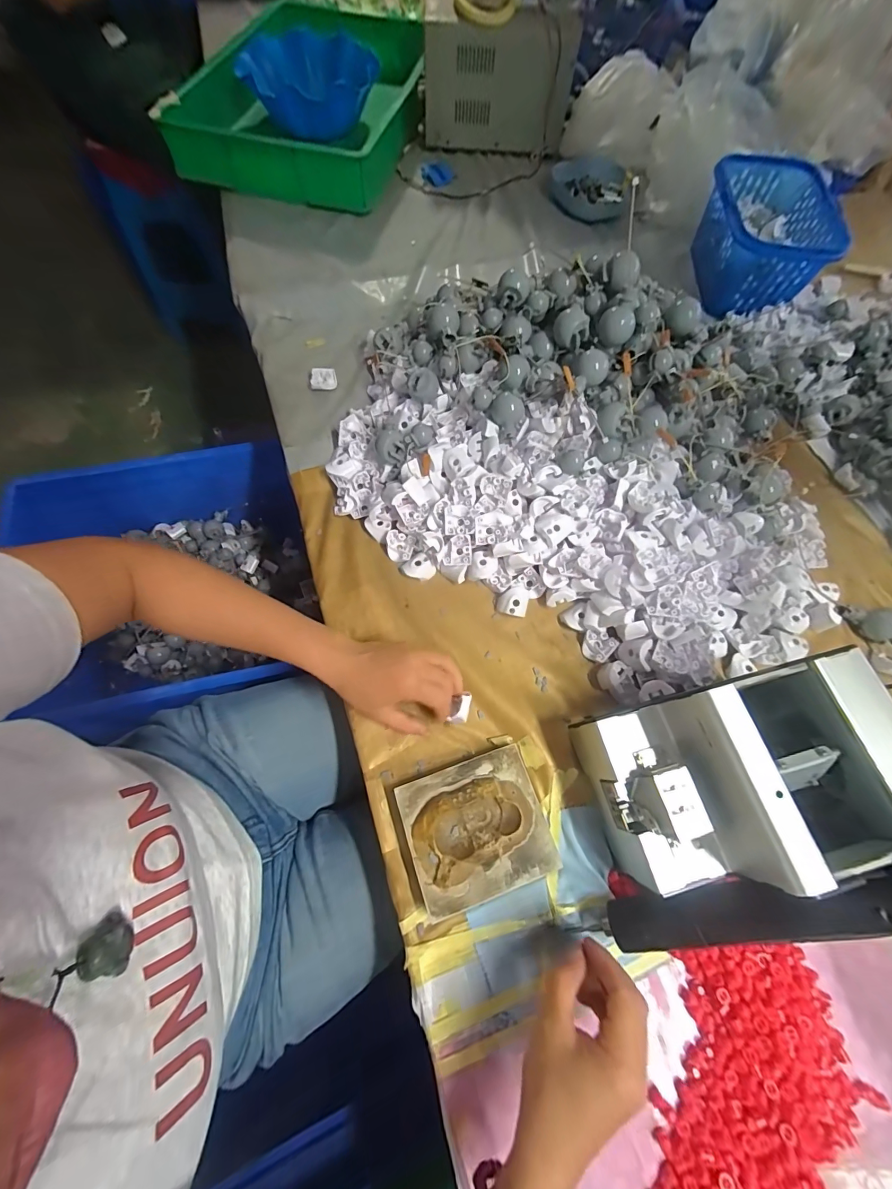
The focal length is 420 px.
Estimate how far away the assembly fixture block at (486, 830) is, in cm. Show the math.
Opposite edges: (449, 766), (500, 896)
Real size ≈ 11.8 cm
Size in pixels = √((500 − 449)² + (896 − 766)²) = 140 px
Distance from the camera = focal length × real size ÷ size in pixels = 420 × 11.8 ÷ 140 = 35.4 cm
